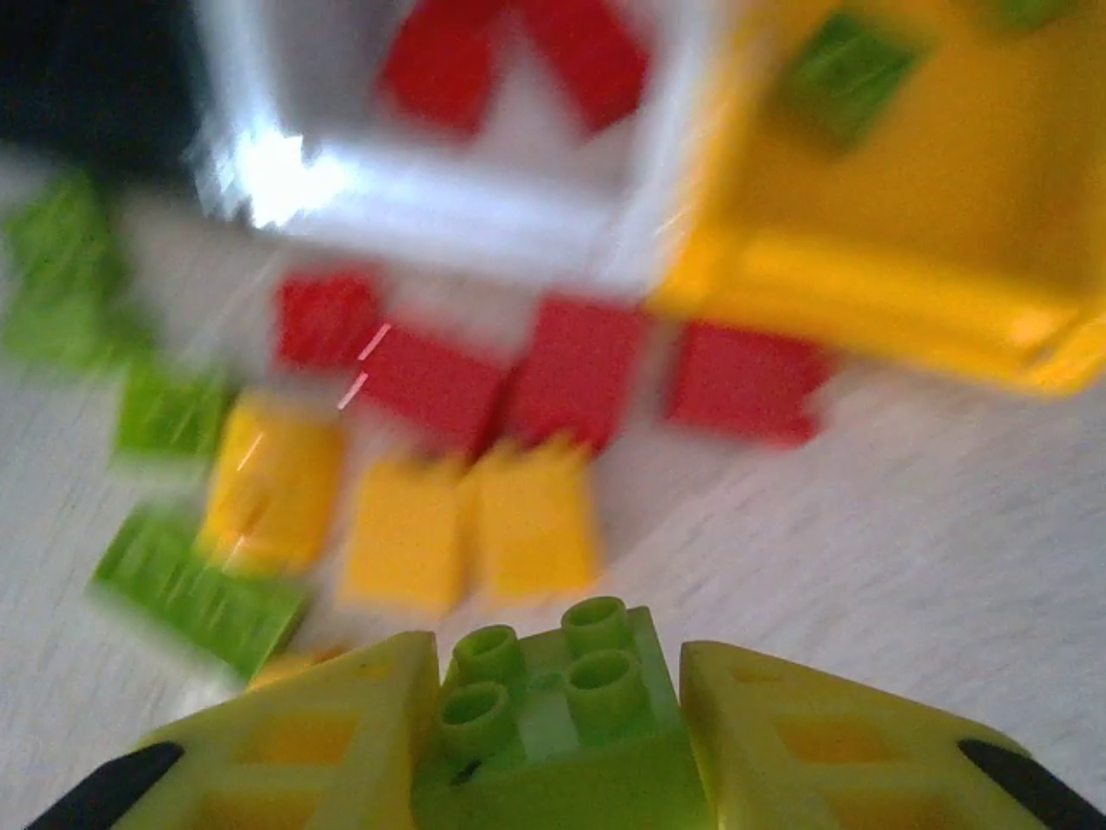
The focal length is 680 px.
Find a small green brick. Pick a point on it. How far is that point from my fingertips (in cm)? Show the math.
Where the fingertips would meet: at (565, 673), depth: about 9.3 cm
Small green brick: at (851, 68), depth: about 20.4 cm
Forward = object depth - fingertip depth = 20.4 - 9.3 = 11.1 cm
Right of the fingertips: about 8.9 cm
Down from the fingertips: about -14.2 cm
Total distance = sqrt(forward^2 + right^2 + down^2) = sqrt(11.1^2 + 8.9^2 + (-14.2)^2) = 20.1 cm
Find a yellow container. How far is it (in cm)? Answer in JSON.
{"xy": [939, 246], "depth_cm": 21.5}
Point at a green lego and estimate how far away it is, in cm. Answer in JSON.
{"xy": [235, 618], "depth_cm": 21.2}
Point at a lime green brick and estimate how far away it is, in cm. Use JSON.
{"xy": [63, 242], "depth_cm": 21.7}
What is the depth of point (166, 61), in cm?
22.3
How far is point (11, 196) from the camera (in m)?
0.24
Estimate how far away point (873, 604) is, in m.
0.21
